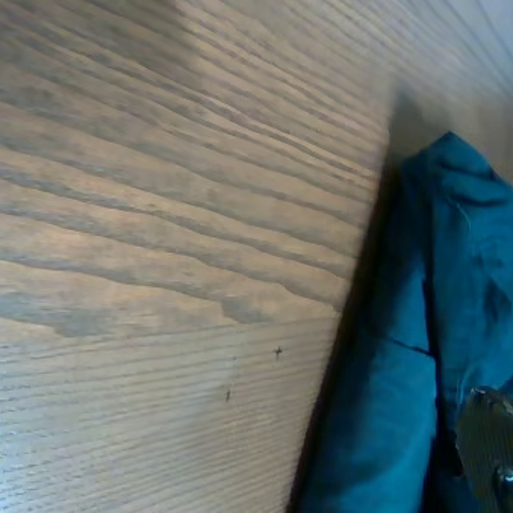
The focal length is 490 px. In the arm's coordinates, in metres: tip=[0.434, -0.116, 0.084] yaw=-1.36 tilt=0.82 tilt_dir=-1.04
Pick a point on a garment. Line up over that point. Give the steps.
Garment: at (468, 247)
Spot straight below the gripper: (22, 299)
Gap right in the picture ≈ 0.231 m
Gap up in the picture ≈ -0.011 m, after correcting for the viewing angle (in raw pixels, the point is above the landing spot)
Picture right, in the arm's axes = (cos(yaw), sin(yaw)) = (cos(-1.36), sin(-1.36)) = (0.209, -0.978)
Picture up, in the arm's axes = (-sin(yaw), cos(yaw)) = (0.978, 0.209)
Move = gap right × picture right + gap up × picture up = 0.231 × (0.209, -0.978) + (-0.011) × (0.978, 0.209) = (0.038, -0.228) m
New position = tip + move = (0.434, -0.116) + (0.038, -0.228) = (0.472, -0.344) m
Distance to move = √(0.038² + (-0.228)²) = 0.231 m
Already lined up (within 0.02 m)? 0.231 ≥ 0.02, so no
